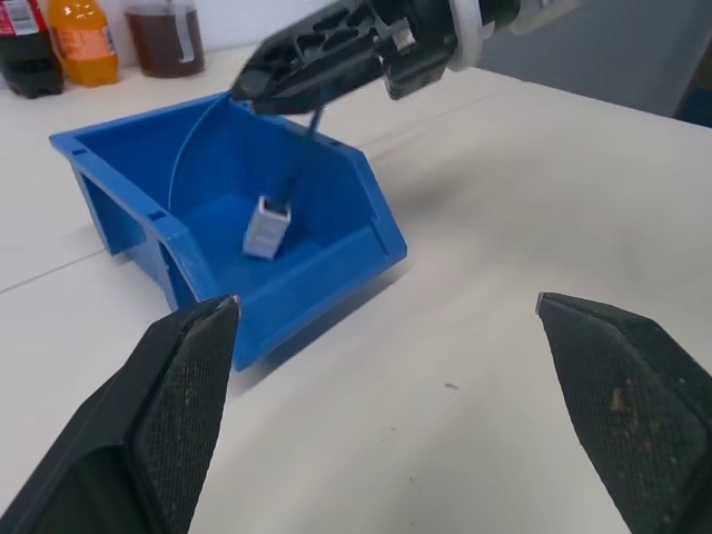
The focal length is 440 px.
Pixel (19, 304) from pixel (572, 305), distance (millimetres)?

297 mm.

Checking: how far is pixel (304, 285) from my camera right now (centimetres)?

21.4 cm.

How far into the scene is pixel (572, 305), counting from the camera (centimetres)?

9.1 cm.

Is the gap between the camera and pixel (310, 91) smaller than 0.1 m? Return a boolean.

False

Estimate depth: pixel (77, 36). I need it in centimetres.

52.0 cm.

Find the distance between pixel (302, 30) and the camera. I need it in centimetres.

19.2 cm.

